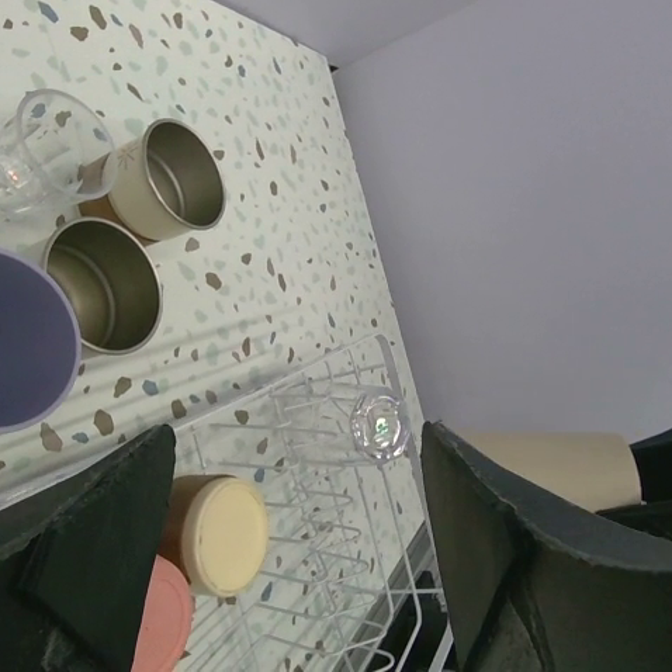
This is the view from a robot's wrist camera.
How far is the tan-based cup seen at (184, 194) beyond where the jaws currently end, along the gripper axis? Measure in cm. 28.6
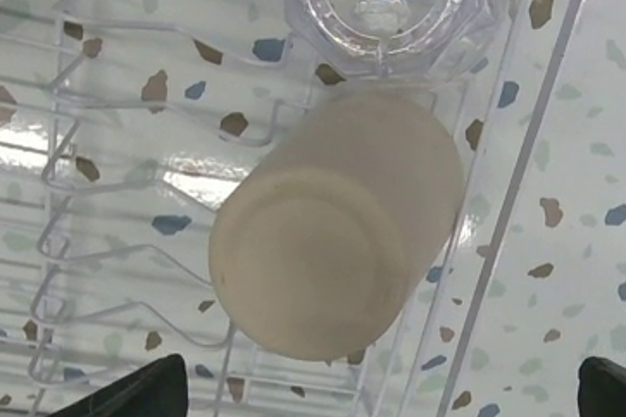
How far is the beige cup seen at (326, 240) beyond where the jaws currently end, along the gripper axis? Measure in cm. 5.3
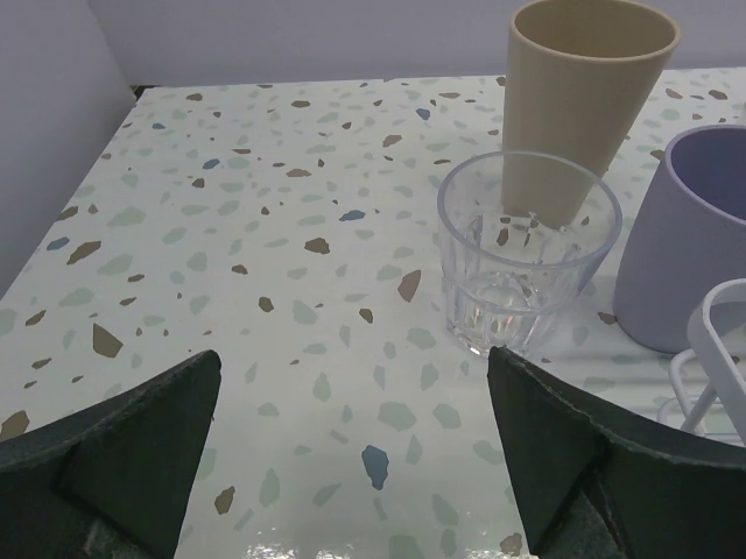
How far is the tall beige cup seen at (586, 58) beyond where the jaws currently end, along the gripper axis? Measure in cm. 14.5
